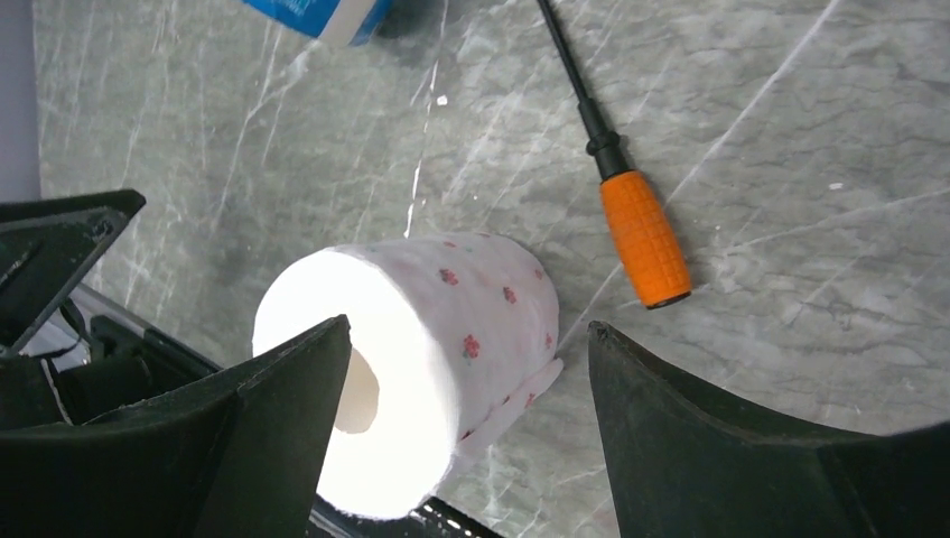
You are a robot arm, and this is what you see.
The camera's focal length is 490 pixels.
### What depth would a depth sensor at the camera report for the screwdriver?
21.9 centimetres

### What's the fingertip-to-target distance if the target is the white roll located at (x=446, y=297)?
4.1 centimetres

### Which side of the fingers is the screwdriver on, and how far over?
7.7 centimetres to the right

